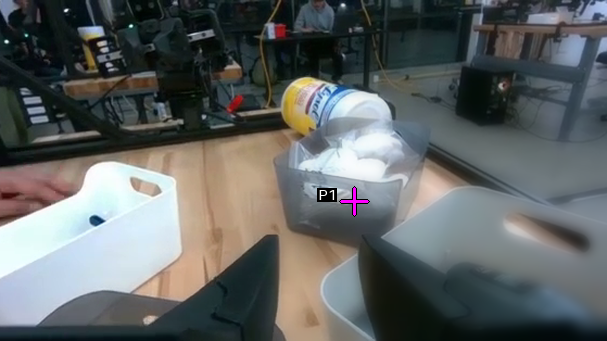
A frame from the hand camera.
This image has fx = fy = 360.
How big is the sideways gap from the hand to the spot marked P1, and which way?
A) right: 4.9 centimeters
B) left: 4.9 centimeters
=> A)
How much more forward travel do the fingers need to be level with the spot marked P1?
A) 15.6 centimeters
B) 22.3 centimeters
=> B)
